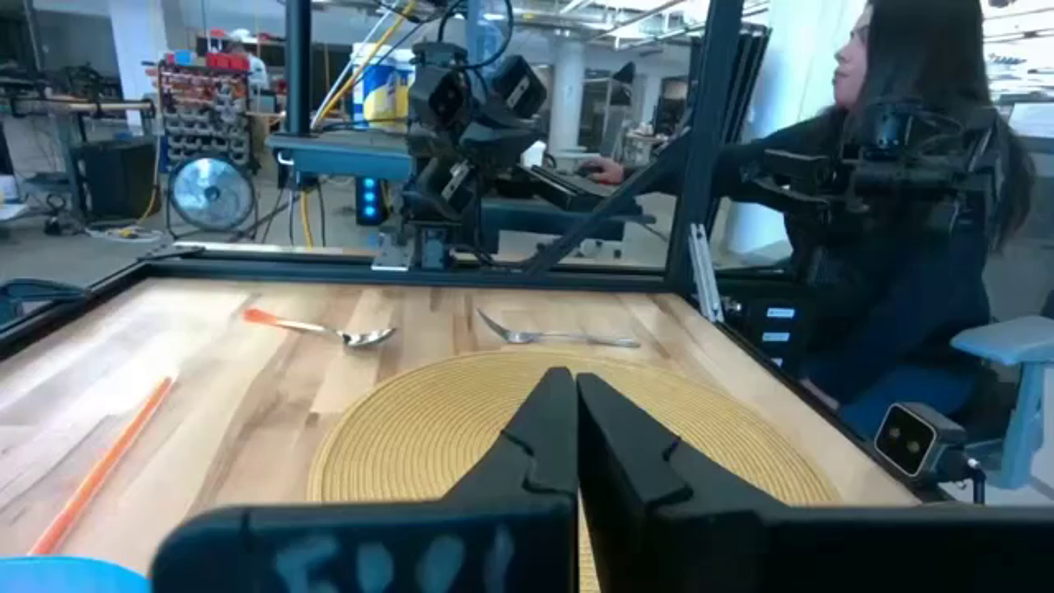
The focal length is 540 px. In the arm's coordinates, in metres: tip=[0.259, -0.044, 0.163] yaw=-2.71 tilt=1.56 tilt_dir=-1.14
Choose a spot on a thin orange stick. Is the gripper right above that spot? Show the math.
Thin orange stick: pixel (78, 501)
Where the gripper would land: below the picture
Offset right in the picture: about -0.219 m
Offset up in the picture: about 0.110 m
Picture right, in the arm's axes = (cos(yaw), sin(yaw)) = (cos(-2.71), sin(-2.71)) = (-0.908, -0.418)
Picture up, in the arm's axes = (-sin(yaw), cos(yaw)) = (0.418, -0.908)
Move = offset right * picture right + offset up * picture up = -0.219 * (-0.908, -0.418) + 0.110 * (0.418, -0.908) = (0.245, -0.008) m
New position = tip + move = (0.259, -0.044) + (0.245, -0.008) = (0.504, -0.052) m
Distance to move = sqrt(0.245^2 + (-0.008)^2) = 0.245 m
Lined up (within 0.02 m)? 0.245 >= 0.02, so no
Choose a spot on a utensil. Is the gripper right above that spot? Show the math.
Utensil: pixel (514, 336)
Where the gripper would land: below the picture
Offset right in the picture: about -0.014 m
Offset up in the picture: about 0.311 m
Picture right, in the arm's axes = (cos(yaw), sin(yaw)) = (cos(-2.71), sin(-2.71)) = (-0.908, -0.418)
Picture up, in the arm's axes = (-sin(yaw), cos(yaw)) = (0.418, -0.908)
Move = offset right * picture right + offset up * picture up = -0.014 * (-0.908, -0.418) + 0.311 * (0.418, -0.908) = (0.143, -0.277) m
New position = tip + move = (0.259, -0.044) + (0.143, -0.277) = (0.402, -0.321) m
Distance to move = sqrt(0.143^2 + (-0.277)^2) = 0.312 m
Lined up (within 0.02 m)? 0.312 >= 0.02, so no
